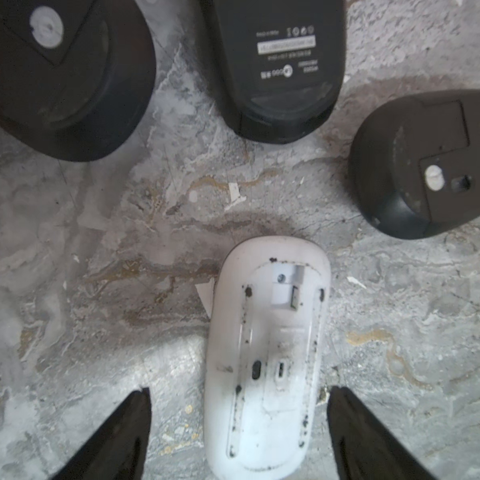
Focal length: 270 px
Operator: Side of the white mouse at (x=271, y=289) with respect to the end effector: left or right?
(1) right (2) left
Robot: (1) right
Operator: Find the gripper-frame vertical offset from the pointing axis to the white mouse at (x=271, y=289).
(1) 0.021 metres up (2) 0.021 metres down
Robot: (1) 0.021 metres up
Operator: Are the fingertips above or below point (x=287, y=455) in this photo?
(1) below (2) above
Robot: (2) above
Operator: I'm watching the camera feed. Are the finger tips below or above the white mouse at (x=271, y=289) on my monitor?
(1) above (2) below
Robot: (2) below
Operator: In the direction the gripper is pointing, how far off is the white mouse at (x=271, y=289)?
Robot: 0.032 metres
